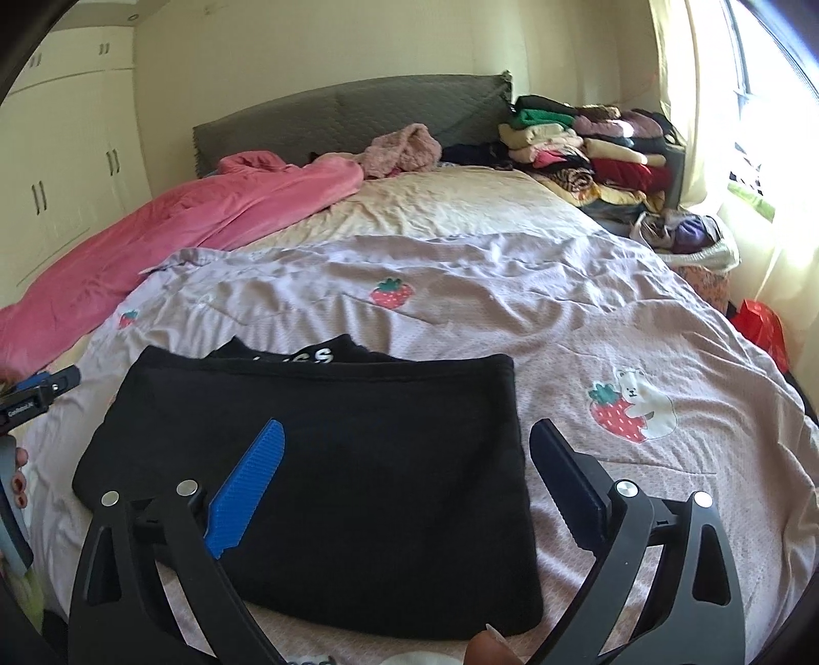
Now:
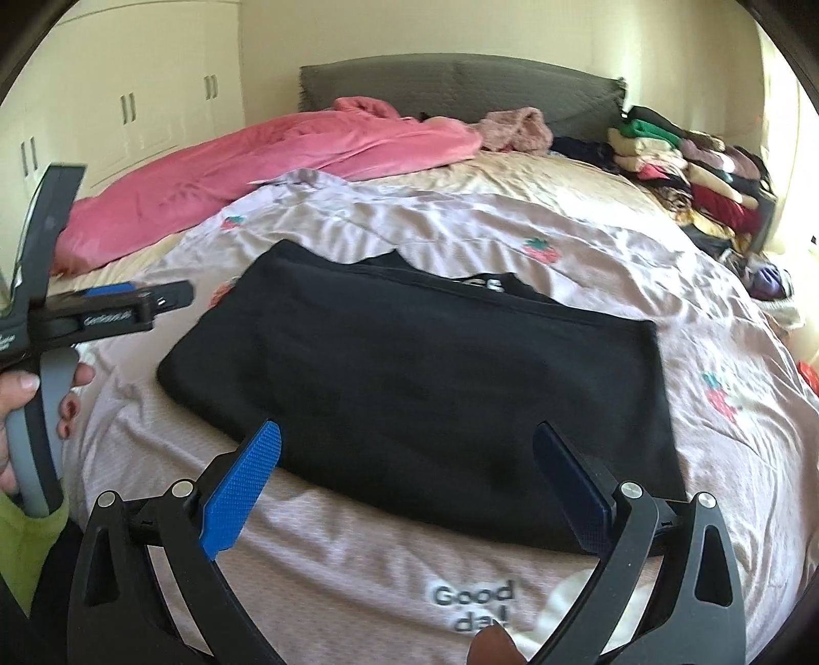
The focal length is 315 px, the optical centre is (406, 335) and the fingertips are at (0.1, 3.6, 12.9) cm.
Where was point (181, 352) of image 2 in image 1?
[83, 469]
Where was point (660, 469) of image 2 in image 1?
[500, 542]
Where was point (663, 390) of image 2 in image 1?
[513, 439]
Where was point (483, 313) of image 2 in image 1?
[305, 393]
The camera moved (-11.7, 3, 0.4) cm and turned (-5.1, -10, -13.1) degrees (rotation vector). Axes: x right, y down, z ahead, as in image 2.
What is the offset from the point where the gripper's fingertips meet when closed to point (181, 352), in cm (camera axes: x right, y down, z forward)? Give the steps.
In image 1: (83, 469)
Lens distortion: too large to triangulate
Depth by eye ≈ 22.2 cm
Right of the camera ≈ -19.6 cm
Down from the camera ≈ 1.4 cm
Offset = (right, down, depth) - fingertips = (-19.6, 1.4, 22.2) - (0.1, 3.6, 12.9) = (-19.7, -2.2, 9.3) cm
If I closed now, would that point be between the fingertips? no
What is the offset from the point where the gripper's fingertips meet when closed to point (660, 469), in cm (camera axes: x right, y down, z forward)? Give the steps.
In image 1: (500, 542)
Lens distortion: too large to triangulate
Depth by eye ≈ 14.6 cm
Right of the camera ≈ 17.1 cm
Down from the camera ≈ 9.0 cm
Offset = (right, down, depth) - fingertips = (17.1, 9.0, 14.6) - (0.1, 3.6, 12.9) = (17.0, 5.4, 1.7) cm
If I closed now, would that point be between the fingertips? no
